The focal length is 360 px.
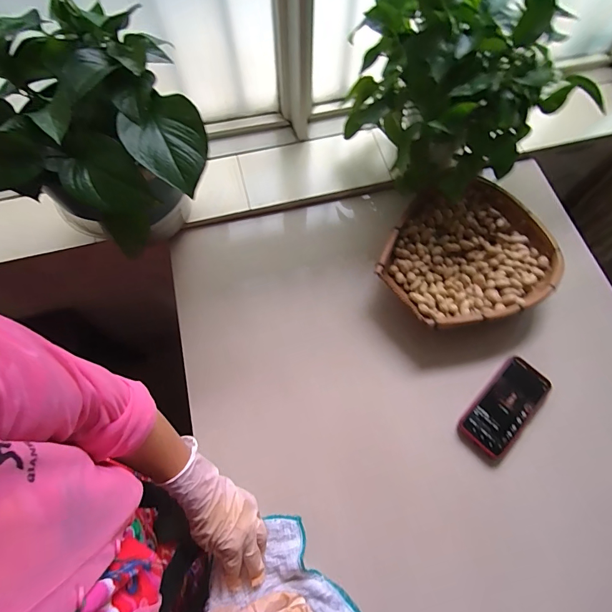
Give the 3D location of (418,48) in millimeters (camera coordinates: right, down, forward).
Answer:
(175, -402, 558)

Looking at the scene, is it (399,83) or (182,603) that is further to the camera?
(399,83)

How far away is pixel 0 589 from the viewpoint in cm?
17.6

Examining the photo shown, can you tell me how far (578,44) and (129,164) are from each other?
1049 mm

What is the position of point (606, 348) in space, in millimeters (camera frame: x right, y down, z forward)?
(670, 94, 796)

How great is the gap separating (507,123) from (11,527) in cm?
67.8

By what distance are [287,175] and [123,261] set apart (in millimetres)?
393

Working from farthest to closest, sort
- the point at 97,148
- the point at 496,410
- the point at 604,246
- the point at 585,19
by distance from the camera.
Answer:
the point at 604,246, the point at 585,19, the point at 496,410, the point at 97,148

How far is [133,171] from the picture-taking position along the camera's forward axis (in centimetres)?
40.6

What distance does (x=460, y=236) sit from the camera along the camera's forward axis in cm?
68.4

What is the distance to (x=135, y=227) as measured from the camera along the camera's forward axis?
16.70 inches

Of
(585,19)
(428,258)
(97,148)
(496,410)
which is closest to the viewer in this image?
(97,148)

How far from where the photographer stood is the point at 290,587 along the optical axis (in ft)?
1.606

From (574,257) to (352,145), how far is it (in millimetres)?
558

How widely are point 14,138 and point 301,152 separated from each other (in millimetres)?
536

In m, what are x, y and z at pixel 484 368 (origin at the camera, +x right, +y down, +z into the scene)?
(0.303, 0.107, 0.607)

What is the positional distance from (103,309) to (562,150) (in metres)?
1.108

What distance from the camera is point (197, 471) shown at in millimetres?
430

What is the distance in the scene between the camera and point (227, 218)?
72.4 cm

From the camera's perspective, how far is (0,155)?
0.370 meters

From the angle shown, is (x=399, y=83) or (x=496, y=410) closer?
(x=496, y=410)

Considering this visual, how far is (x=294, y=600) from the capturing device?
1.575ft
